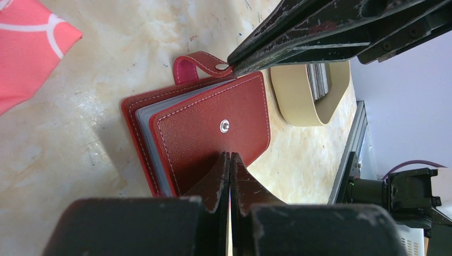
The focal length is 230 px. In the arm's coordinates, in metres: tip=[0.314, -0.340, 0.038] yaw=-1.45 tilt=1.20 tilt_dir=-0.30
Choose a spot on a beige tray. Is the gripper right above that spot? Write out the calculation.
Beige tray: at (305, 113)
Where the gripper would land: (200, 158)
Offset right in the picture ~ 0.116 m
Offset up in the picture ~ 0.047 m
Picture right, in the arm's axes = (cos(yaw), sin(yaw)) = (cos(-1.45), sin(-1.45)) = (0.121, -0.993)
Picture up, in the arm's axes = (-sin(yaw), cos(yaw)) = (0.993, 0.121)
Move = offset right * picture right + offset up * picture up = 0.116 * (0.121, -0.993) + 0.047 * (0.993, 0.121) = (0.061, -0.110) m
New position = tip + move = (0.314, -0.340) + (0.061, -0.110) = (0.375, -0.450) m
Distance to move = sqrt(0.061**2 + (-0.110)**2) = 0.126 m
Lined up (within 0.02 m)? 0.126 >= 0.02, so no
